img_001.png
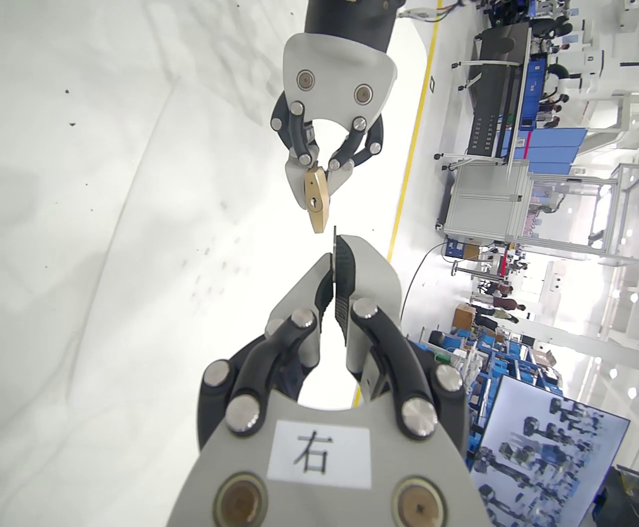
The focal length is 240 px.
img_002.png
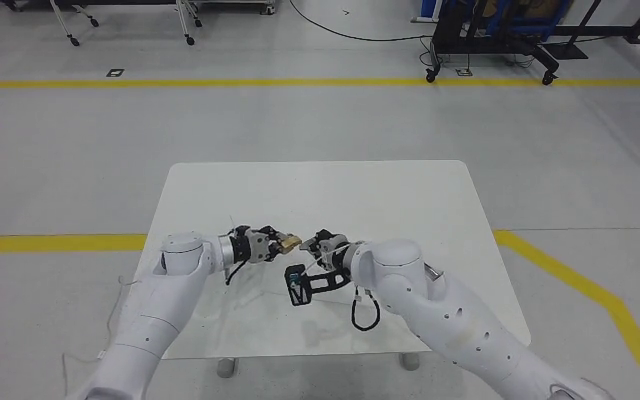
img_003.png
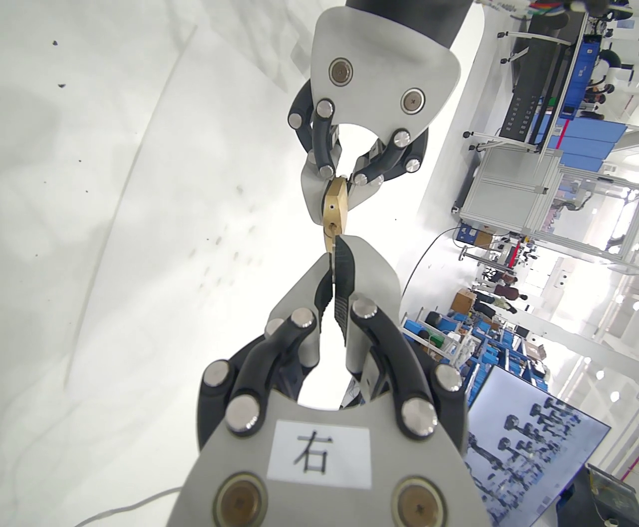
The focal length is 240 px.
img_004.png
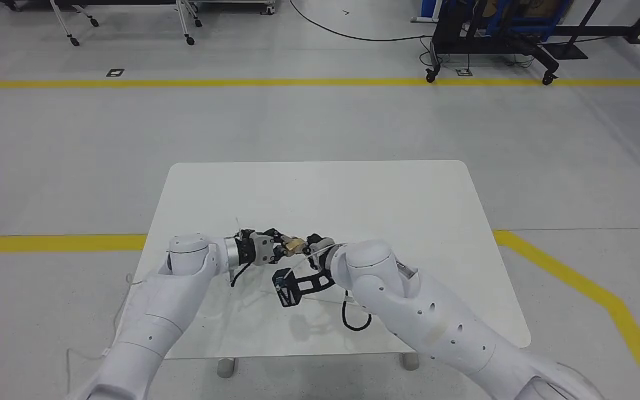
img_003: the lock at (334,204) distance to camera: 0.14 m
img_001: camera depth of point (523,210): 2.55 m
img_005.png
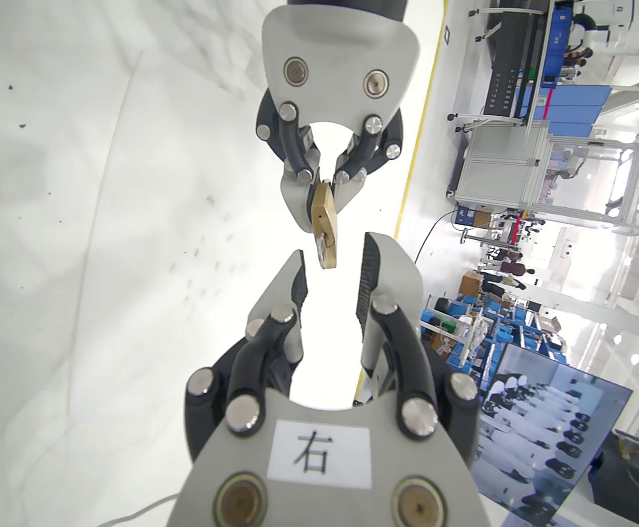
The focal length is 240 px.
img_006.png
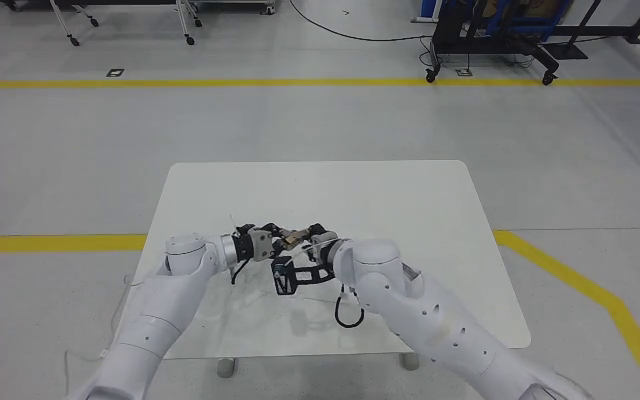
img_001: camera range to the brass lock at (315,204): 0.18 m
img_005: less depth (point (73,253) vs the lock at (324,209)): the lock at (324,209)
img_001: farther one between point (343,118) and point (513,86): point (513,86)
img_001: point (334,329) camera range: 0.45 m
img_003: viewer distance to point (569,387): 4.91 m
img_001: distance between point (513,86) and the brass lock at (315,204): 3.34 m
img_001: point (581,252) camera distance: 2.27 m
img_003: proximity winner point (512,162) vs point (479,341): point (512,162)
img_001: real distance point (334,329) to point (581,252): 3.19 m
